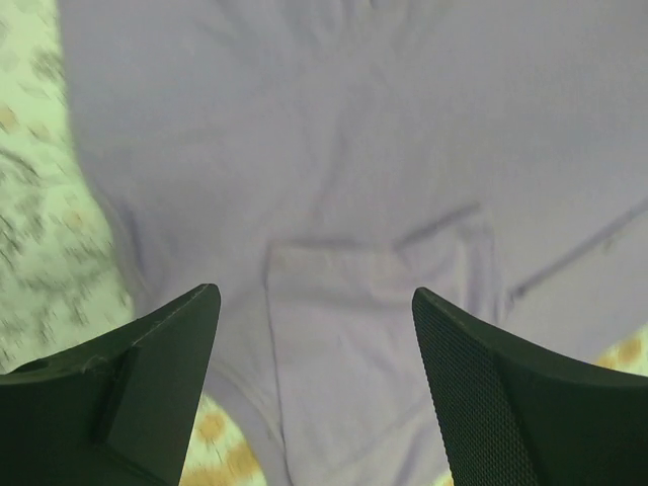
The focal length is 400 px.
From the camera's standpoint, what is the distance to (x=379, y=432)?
32.1cm

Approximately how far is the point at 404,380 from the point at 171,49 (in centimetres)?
28.9

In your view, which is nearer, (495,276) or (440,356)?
(440,356)

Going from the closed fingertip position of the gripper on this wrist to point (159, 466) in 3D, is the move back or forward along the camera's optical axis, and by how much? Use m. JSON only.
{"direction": "back", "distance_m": 0.051}

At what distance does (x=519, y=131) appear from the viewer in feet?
1.01

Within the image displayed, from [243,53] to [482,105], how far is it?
17.9 cm

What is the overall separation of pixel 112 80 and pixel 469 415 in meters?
0.26

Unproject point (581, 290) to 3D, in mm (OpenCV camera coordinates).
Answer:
(237, 39, 350)

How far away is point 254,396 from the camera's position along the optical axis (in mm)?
290

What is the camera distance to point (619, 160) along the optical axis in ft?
1.11

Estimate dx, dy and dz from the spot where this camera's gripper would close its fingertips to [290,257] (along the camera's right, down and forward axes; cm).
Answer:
(-1.7, -1.0, 13.0)

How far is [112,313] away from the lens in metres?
0.26

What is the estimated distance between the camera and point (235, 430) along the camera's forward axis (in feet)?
0.95

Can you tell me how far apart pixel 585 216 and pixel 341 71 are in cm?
24.4

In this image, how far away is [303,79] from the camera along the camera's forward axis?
10.36 inches

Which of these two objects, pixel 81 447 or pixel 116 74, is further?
pixel 116 74

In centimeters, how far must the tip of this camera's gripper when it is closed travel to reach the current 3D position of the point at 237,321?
14.3

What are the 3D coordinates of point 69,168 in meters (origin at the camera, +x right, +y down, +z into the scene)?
(-0.149, -0.047, 0.238)

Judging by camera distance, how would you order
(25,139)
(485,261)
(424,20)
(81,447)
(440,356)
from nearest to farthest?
1. (81,447)
2. (440,356)
3. (25,139)
4. (424,20)
5. (485,261)

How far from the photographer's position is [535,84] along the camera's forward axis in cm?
30.7

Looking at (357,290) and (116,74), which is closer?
(116,74)

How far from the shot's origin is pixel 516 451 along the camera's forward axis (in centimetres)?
7.1

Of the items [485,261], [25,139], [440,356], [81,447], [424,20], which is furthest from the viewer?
[485,261]

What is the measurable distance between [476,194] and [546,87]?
0.335 feet

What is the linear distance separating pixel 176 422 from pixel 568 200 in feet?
1.14

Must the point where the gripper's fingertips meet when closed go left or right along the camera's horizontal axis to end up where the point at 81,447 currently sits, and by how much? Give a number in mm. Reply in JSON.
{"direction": "left", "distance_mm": 38}

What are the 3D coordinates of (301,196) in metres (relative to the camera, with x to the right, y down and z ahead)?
(-0.010, -0.034, 0.275)
